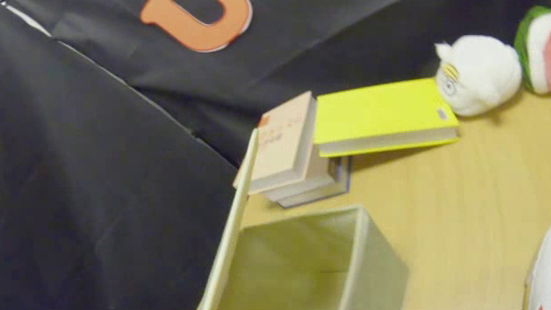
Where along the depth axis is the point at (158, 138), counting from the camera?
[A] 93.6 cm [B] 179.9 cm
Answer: [A] 93.6 cm
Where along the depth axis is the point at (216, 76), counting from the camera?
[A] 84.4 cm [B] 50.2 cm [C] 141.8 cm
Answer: [A] 84.4 cm
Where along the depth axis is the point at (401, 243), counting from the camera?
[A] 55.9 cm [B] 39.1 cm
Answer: [B] 39.1 cm
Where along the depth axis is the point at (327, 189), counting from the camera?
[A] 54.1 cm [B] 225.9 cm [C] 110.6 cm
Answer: [A] 54.1 cm
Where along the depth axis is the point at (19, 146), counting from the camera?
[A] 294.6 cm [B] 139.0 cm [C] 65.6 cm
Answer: [C] 65.6 cm
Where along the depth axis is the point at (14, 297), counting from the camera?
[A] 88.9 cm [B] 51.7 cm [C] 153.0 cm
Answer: [B] 51.7 cm
